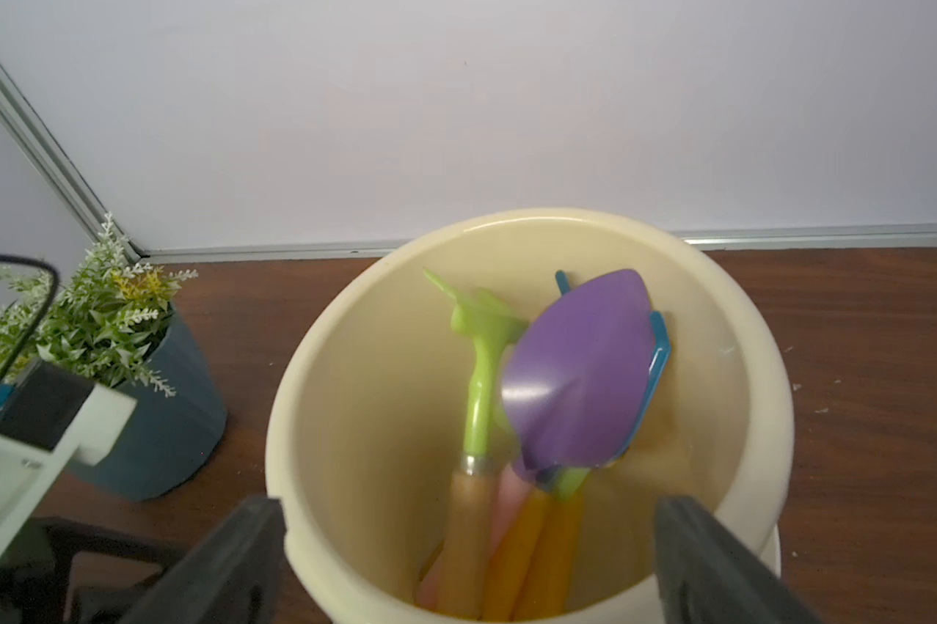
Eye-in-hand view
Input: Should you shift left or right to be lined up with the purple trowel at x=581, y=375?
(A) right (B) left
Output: A
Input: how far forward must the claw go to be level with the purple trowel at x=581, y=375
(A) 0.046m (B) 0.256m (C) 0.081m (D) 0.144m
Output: D
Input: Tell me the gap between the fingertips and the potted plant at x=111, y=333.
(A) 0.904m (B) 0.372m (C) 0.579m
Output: B
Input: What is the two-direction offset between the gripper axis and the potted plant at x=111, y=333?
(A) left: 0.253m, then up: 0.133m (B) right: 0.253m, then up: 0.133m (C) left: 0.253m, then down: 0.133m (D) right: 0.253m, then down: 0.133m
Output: C
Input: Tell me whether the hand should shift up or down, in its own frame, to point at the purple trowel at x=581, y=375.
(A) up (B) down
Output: B
